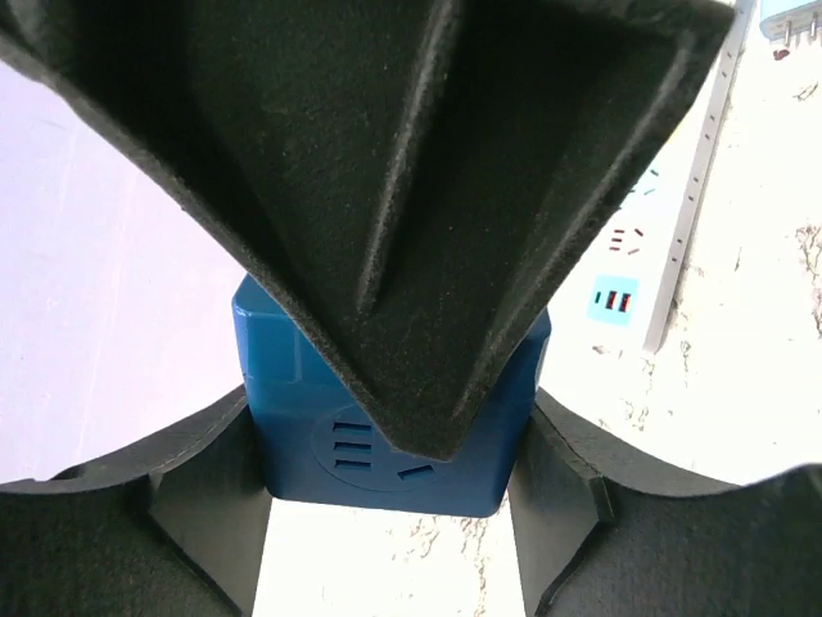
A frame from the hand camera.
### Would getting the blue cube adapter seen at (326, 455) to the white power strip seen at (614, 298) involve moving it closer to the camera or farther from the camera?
farther

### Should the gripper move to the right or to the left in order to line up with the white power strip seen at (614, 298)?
right

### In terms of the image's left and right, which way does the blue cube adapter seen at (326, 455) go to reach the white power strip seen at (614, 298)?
right

